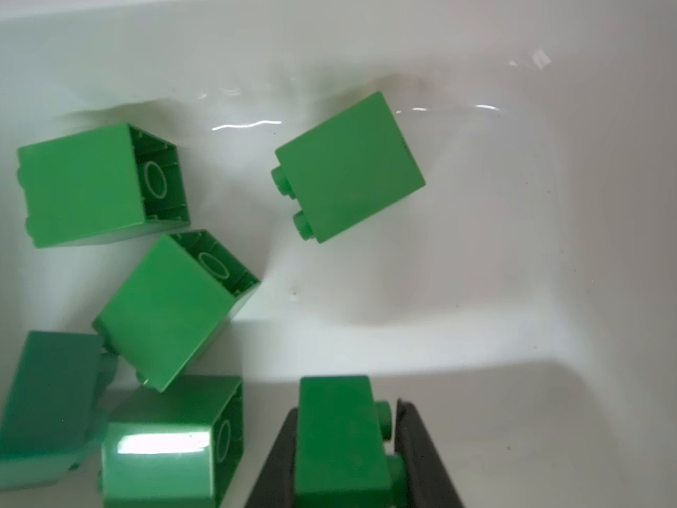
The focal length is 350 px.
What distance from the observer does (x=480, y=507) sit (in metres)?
0.133

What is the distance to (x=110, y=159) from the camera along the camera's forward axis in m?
0.113

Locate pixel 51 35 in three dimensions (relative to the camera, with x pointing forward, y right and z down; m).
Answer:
(0.087, -0.074, -0.053)

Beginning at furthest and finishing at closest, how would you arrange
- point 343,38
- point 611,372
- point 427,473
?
point 611,372 → point 343,38 → point 427,473

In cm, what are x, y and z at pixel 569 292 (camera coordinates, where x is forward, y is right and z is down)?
(13.9, 9.2, 1.4)

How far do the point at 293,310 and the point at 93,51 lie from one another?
4.07 inches

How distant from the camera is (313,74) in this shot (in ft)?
0.364

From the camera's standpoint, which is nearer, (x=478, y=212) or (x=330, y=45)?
(x=330, y=45)

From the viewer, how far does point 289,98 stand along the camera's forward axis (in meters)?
0.127

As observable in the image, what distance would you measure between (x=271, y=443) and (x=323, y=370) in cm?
3.7

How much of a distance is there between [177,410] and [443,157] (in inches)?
5.19

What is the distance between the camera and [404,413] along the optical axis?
0.288ft

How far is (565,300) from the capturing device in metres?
0.139

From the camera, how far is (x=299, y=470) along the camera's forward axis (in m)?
0.073

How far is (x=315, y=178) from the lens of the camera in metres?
0.112

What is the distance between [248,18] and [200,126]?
6.4 cm

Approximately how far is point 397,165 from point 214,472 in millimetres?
114

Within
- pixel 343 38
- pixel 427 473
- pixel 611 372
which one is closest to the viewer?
pixel 427 473

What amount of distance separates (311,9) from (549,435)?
165 mm

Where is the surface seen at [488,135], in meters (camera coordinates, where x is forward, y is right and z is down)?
(0.134, 0.059, -0.045)

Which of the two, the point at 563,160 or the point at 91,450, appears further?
the point at 563,160

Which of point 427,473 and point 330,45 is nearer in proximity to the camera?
point 427,473

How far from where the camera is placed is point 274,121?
0.137m
